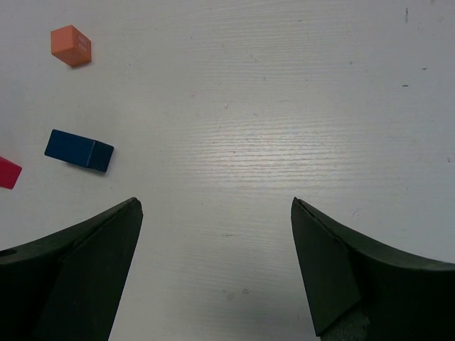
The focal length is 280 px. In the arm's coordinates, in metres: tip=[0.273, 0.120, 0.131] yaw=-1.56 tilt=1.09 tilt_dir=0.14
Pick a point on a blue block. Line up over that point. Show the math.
Blue block: pixel (75, 149)
Where the gripper would land: (252, 215)
Gap right in the picture ≈ -0.177 m
Gap up in the picture ≈ 0.066 m
Picture right, in the arm's axes = (cos(yaw), sin(yaw)) = (cos(-1.56), sin(-1.56)) = (0.011, -1.000)
Picture up, in the arm's axes = (-sin(yaw), cos(yaw)) = (1.000, 0.011)
Move = gap right * picture right + gap up * picture up = -0.177 * (0.011, -1.000) + 0.066 * (1.000, 0.011) = (0.064, 0.178) m
Target = tip + move = (0.273, 0.120) + (0.064, 0.178) = (0.337, 0.298) m
Distance to move = sqrt(0.064^2 + 0.178^2) = 0.189 m
Lined up to begin with (within 0.02 m)? 0.189 >= 0.02, so no
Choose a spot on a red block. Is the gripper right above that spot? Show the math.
Red block: pixel (10, 170)
Where the gripper would land: (252, 215)
Gap right in the picture ≈ -0.288 m
Gap up in the picture ≈ 0.052 m
Picture right, in the arm's axes = (cos(yaw), sin(yaw)) = (cos(-1.56), sin(-1.56)) = (0.011, -1.000)
Picture up, in the arm's axes = (-sin(yaw), cos(yaw)) = (1.000, 0.011)
Move = gap right * picture right + gap up * picture up = -0.288 * (0.011, -1.000) + 0.052 * (1.000, 0.011) = (0.049, 0.289) m
Target = tip + move = (0.273, 0.120) + (0.049, 0.289) = (0.322, 0.409) m
Distance to move = sqrt(0.049^2 + 0.289^2) = 0.293 m
Lined up (within 0.02 m)? 0.293 >= 0.02, so no
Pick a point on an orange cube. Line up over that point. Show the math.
Orange cube: pixel (70, 45)
Where the gripper would land: (252, 215)
Gap right in the picture ≈ -0.195 m
Gap up in the picture ≈ 0.185 m
Picture right, in the arm's axes = (cos(yaw), sin(yaw)) = (cos(-1.56), sin(-1.56)) = (0.011, -1.000)
Picture up, in the arm's axes = (-sin(yaw), cos(yaw)) = (1.000, 0.011)
Move = gap right * picture right + gap up * picture up = -0.195 * (0.011, -1.000) + 0.185 * (1.000, 0.011) = (0.183, 0.197) m
Target = tip + move = (0.273, 0.120) + (0.183, 0.197) = (0.456, 0.317) m
Distance to move = sqrt(0.183^2 + 0.197^2) = 0.269 m
Lined up to begin with (within 0.02 m)? 0.269 >= 0.02, so no
